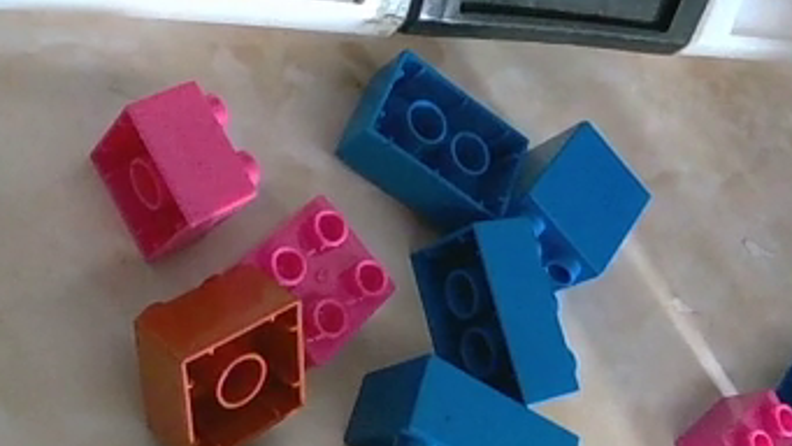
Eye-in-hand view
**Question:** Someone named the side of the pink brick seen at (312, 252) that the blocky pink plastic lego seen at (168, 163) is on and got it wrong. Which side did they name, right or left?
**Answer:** right

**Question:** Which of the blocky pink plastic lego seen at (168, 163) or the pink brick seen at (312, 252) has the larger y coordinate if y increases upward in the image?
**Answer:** the blocky pink plastic lego

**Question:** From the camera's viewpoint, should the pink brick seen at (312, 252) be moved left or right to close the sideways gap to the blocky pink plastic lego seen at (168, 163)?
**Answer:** left

